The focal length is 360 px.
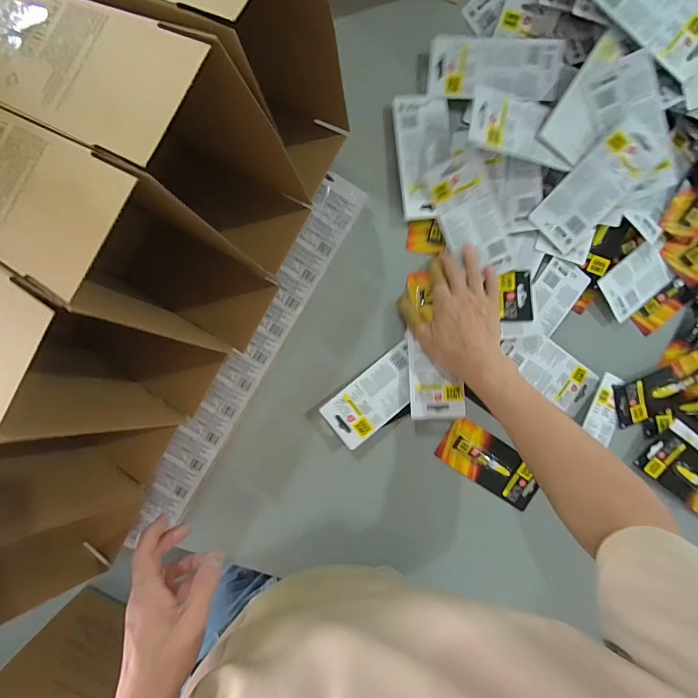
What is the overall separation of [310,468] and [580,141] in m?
0.536

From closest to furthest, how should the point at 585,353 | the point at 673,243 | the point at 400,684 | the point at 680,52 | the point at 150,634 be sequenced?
the point at 400,684
the point at 150,634
the point at 680,52
the point at 673,243
the point at 585,353

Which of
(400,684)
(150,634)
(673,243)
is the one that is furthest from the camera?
(673,243)

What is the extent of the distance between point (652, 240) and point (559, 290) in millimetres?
137

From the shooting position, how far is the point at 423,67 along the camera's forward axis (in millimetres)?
462

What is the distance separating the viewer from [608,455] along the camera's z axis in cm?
33.2

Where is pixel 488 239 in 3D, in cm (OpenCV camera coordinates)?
(17.7, -13.8, 45.0)

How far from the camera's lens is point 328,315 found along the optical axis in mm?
471

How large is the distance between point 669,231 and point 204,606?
2.304 ft

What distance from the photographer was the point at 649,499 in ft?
1.017

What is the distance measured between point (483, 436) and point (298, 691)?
36.2 centimetres

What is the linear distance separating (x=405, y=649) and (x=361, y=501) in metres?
0.280

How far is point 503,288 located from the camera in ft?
1.502

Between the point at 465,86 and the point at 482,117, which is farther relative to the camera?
the point at 465,86

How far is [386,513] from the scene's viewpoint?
0.496 m

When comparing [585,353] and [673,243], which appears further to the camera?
[585,353]

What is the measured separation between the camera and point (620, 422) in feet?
1.631

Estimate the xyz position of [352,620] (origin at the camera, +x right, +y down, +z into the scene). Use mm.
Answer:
(3, 203, 265)

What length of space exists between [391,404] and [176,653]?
319mm

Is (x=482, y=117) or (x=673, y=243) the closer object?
(x=482, y=117)

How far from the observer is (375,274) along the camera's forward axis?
474mm

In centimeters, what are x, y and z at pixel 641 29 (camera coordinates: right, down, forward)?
(33.5, -36.5, 40.7)

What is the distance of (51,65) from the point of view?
246mm
